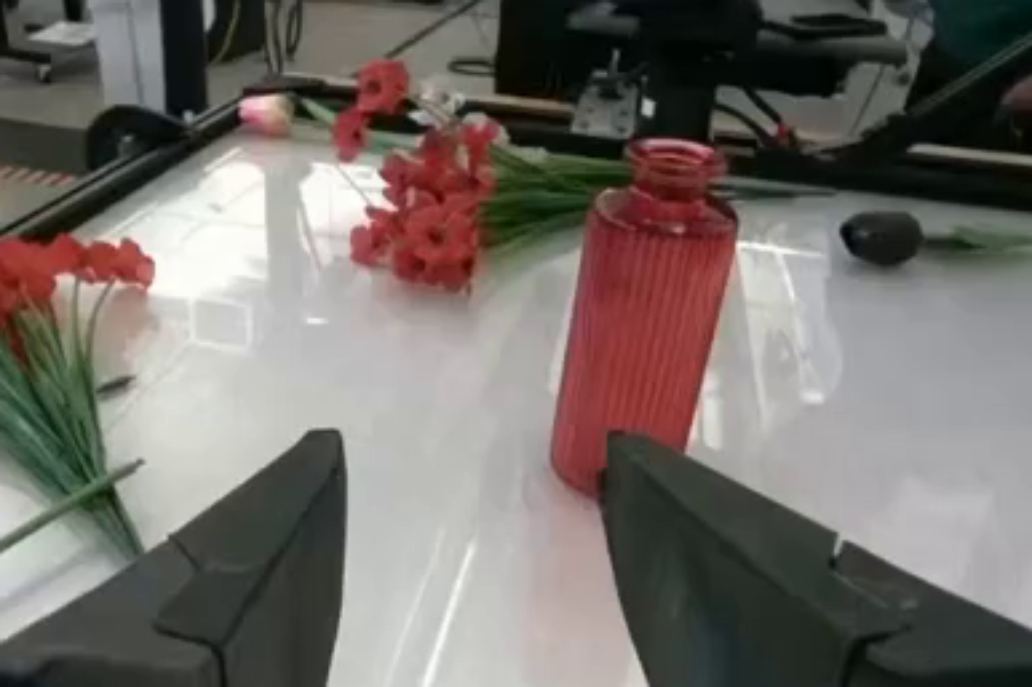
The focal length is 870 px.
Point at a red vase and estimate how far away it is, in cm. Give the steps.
Location: (664, 228)
Edge pixels: (576, 307), (713, 329)
Span in the image = √((713 - 576)² + (329 - 307)²) = 139 px
Physical span ≈ 5.0 cm
Depth = focal length × physical span / span in the image = 870 × 5.0 / 139 = 31.3 cm
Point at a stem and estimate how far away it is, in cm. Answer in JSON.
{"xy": [116, 477], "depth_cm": 32.2}
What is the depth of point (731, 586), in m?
0.073
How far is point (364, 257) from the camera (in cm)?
52.1
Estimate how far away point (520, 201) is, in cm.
58.8
